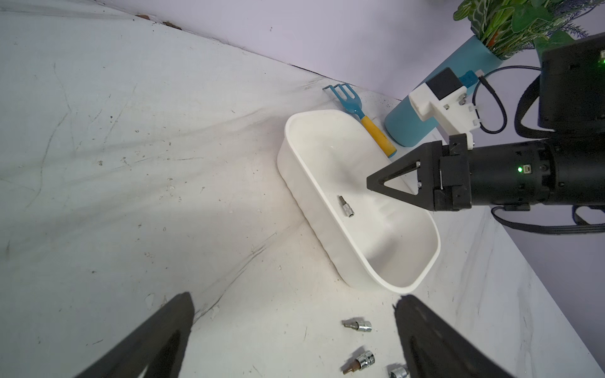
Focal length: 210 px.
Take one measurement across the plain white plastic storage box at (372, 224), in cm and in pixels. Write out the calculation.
Actual span: about 24.5 cm
Opposite edges: (306, 112), (412, 290)
Apparent span = sqrt((412 - 306)^2 + (290 - 112)^2) = 207 px
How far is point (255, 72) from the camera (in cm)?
41.4
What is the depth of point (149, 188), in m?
0.23
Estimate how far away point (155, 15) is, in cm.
36.5
